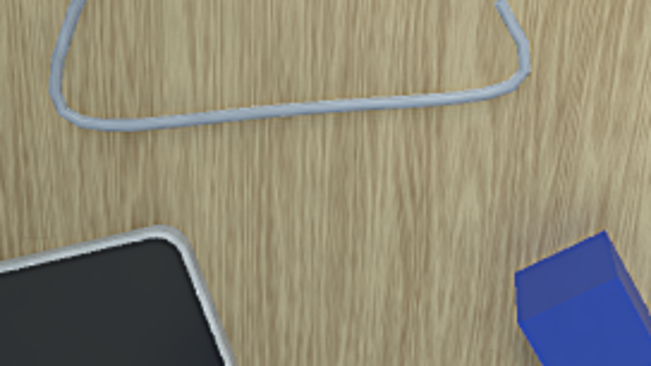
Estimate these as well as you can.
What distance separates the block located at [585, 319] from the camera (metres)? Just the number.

0.325

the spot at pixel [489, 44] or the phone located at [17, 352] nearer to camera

spot at pixel [489, 44]

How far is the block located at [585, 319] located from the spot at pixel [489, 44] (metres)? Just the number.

0.097

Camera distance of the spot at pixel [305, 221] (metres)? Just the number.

0.367

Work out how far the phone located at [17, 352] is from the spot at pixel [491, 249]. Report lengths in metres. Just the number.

0.180

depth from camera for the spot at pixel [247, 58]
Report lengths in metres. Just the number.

0.347

